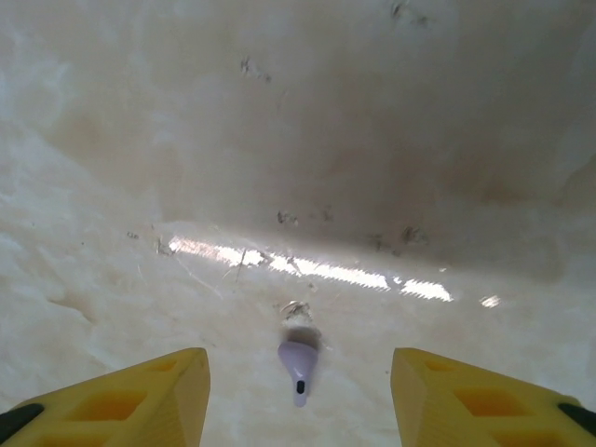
Prompt: Determine whether the spot at x=129, y=44 is positioned at a distance of less than 19cm from the camera. Return a boolean.
Response: True

Prompt: What's the distance between the spot at x=313, y=282 and the spot at x=456, y=235? I need it in centimeters.
Response: ~5.5cm

Prompt: depth from camera for the spot at x=450, y=417
I need it in centimeters.
Response: I'd say 6.0cm.

Prompt: What's the depth of the spot at x=451, y=138 in this frame? I need it in centimeters.
Response: Estimated at 11.8cm.

Prompt: the spot at x=391, y=101 or the spot at x=313, y=282 nearer to camera
Response: The spot at x=391, y=101 is in front.

Prompt: What's the range from the camera to the spot at x=456, y=235? I need it in centimeters.
Response: That's 12.7cm.

